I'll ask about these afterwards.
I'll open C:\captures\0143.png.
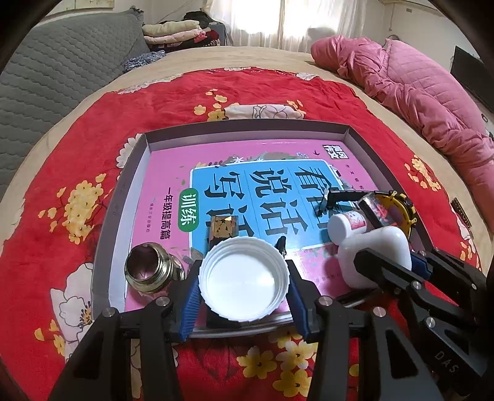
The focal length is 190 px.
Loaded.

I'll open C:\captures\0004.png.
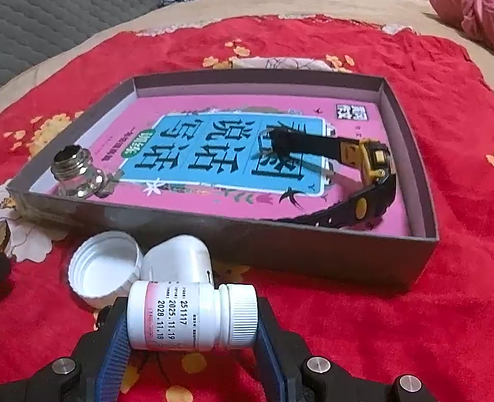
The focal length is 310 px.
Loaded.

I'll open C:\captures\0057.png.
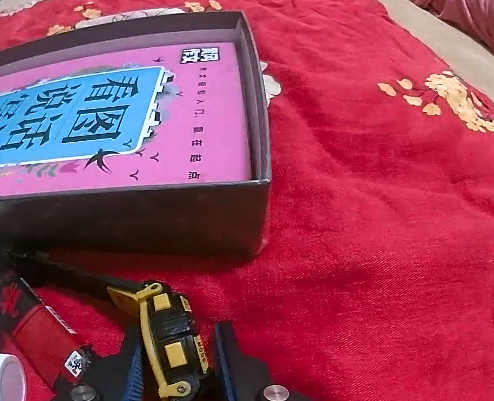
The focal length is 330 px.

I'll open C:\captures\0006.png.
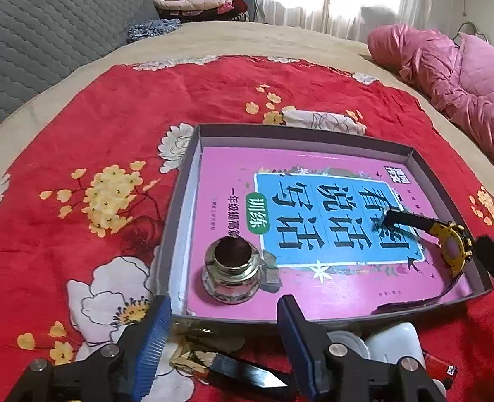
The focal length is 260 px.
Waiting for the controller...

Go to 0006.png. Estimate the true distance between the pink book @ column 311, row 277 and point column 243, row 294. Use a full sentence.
The actual distance between the pink book @ column 311, row 277 and point column 243, row 294 is close to 5.8 centimeters.
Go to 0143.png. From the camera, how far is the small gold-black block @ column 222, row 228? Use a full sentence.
In camera coordinates, the small gold-black block @ column 222, row 228 has a depth of 13.8 centimeters.
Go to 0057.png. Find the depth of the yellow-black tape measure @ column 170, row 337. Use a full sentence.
The distance between the lens and the yellow-black tape measure @ column 170, row 337 is 9.3 centimeters.
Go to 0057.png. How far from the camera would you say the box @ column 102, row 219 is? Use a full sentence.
Along the camera's viewing axis, the box @ column 102, row 219 is 11.8 centimeters out.
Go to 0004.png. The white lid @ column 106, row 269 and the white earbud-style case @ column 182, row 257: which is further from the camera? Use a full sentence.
Of the white lid @ column 106, row 269 and the white earbud-style case @ column 182, row 257, the more remote from the camera is the white lid.
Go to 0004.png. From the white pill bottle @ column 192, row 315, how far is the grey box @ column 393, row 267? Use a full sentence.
A straight line from the white pill bottle @ column 192, row 315 to the grey box @ column 393, row 267 would be 10.9 centimeters long.
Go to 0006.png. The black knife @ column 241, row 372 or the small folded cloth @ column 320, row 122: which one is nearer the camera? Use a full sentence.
Comparing the black knife @ column 241, row 372 and the small folded cloth @ column 320, row 122, the smaller distance from the camera belongs to the black knife.
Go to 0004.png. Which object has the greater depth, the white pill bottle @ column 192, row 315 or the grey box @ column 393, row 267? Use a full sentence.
Between the grey box @ column 393, row 267 and the white pill bottle @ column 192, row 315, the one that lies farther from the camera is the grey box.
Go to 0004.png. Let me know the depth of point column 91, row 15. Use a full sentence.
By my estimate, point column 91, row 15 is 87.5 centimeters from the camera.
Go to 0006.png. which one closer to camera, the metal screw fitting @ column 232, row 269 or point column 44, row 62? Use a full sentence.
The nearer to the camera, of the metal screw fitting @ column 232, row 269 and point column 44, row 62, is the metal screw fitting @ column 232, row 269.
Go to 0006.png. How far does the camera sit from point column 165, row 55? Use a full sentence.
Along the camera's viewing axis, point column 165, row 55 is 65.0 centimeters out.
